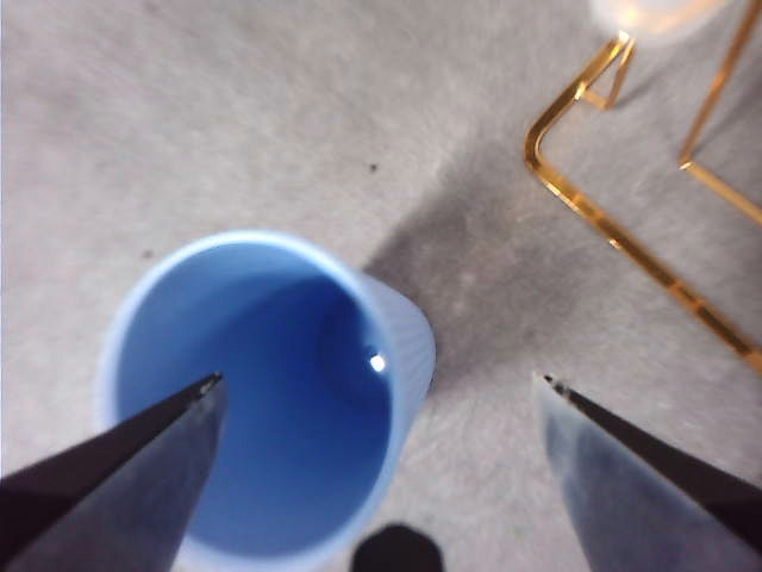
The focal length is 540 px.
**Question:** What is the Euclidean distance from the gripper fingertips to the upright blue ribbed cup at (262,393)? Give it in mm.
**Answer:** Distance from the claw tips to the upright blue ribbed cup at (262,393) is estimated at 79 mm.

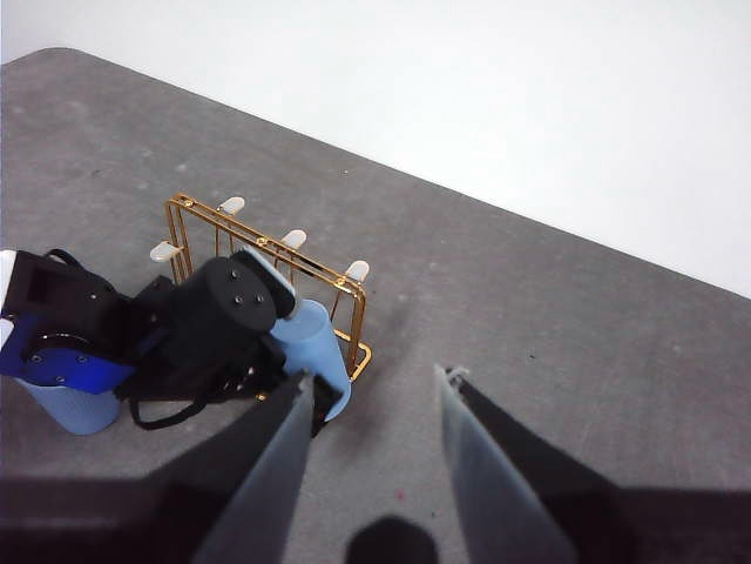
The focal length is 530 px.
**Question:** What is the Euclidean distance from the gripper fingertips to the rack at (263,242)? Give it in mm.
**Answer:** Distance from the claw tips to the rack at (263,242) is estimated at 390 mm.

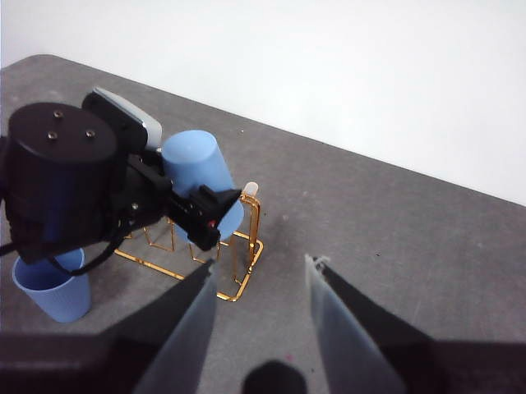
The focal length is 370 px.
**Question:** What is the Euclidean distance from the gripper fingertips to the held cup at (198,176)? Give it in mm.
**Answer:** Distance from the claw tips to the held cup at (198,176) is estimated at 208 mm.

